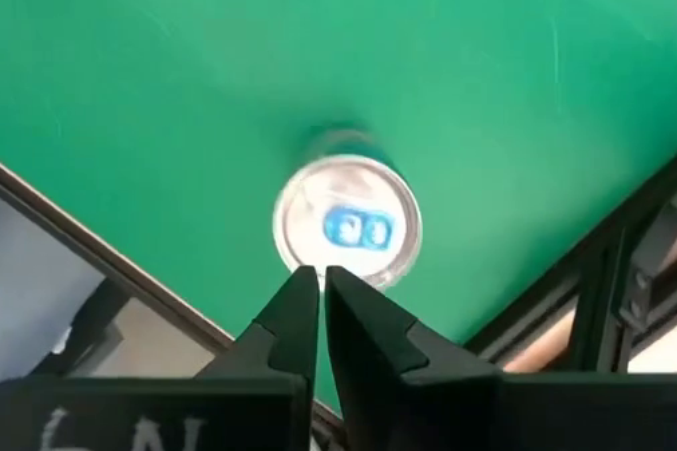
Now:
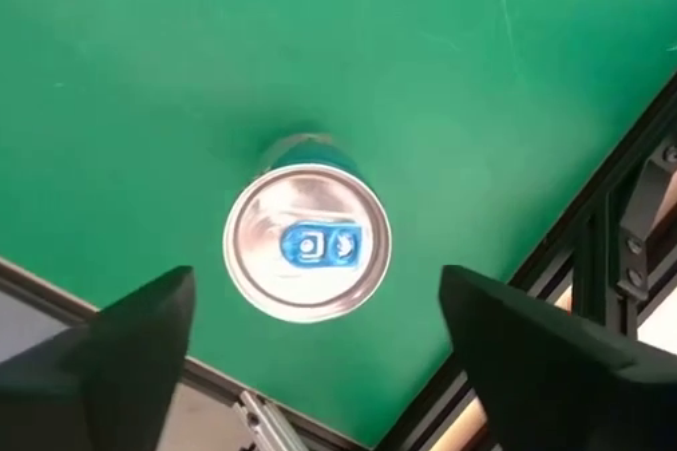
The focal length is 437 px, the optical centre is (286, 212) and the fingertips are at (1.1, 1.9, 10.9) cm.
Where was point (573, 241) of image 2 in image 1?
[583, 268]
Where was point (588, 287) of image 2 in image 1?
[590, 312]
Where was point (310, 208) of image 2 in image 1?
[352, 196]
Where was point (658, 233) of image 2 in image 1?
[667, 274]
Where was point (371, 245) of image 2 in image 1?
[403, 235]
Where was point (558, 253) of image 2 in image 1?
[568, 277]
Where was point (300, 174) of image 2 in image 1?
[349, 166]
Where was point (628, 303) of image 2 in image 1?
[625, 332]
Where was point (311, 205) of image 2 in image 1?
[353, 193]
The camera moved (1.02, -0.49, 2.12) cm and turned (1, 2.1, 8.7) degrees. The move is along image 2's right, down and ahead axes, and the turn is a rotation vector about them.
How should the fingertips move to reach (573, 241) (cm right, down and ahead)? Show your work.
Match in image 1: (583, 268)
Lens distortion: small
Corrected for the turn = (583, 268) rotated by (-1, -2.1, -8.7) degrees = (566, 231)
Shift in y = 231 - 241 = -10 px
Pixels from centre = 231 - 212 = 19 px
Depth = (focal length * move down - pixels from centre * move ahead) / shift = (437 * (-0.49) - 19 * 2.12) / (-10) = (-214.13 - 40.28) / (-10) = -254.41 / (-10) = 25.4 cm
Right of the camera: about 16.9 cm
Down from the camera: about 1.7 cm
From the fingertips = (right, down, depth) - fingertips = (16.9, 1.7, 25.4) - (1.1, 1.9, 10.9) = (15.8, -0.2, 14.5) cm
Would closing now pinch that exact spot? no
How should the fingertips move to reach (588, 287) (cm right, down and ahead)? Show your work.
Match in image 1: (590, 312)
Lens distortion: small
Corrected for the turn = (590, 312) rotated by (-1, -2.1, -8.7) degrees = (580, 272)
Shift in y = 272 - 287 = -15 px
Pixels from centre = 272 - 212 = 60 px
Depth = (focal length * move down - pixels from centre * move ahead) / shift = (437 * (-0.49) - 60 * 2.12) / (-15) = (-214.13 - 127.2) / (-15) = -341.33 / (-15) = 22.8 cm
Right of the camera: about 16.0 cm
Down from the camera: about 3.9 cm
From the fingertips = (right, down, depth) - fingertips = (16.0, 3.9, 22.8) - (1.1, 1.9, 10.9) = (14.9, 2.0, 11.9) cm
Would closing now pinch that exact spot? no
